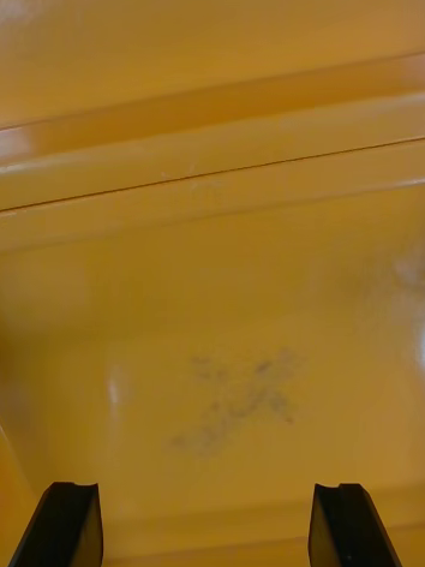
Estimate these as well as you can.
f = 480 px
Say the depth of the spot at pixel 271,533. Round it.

Somewhere near 13 in.

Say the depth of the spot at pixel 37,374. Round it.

Somewhere near 10 in.

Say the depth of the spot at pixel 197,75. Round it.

Somewhere near 8 in.

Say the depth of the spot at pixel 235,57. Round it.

Somewhere near 8 in.

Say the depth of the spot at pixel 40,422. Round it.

Somewhere near 11 in.

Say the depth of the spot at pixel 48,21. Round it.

Somewhere near 7 in.

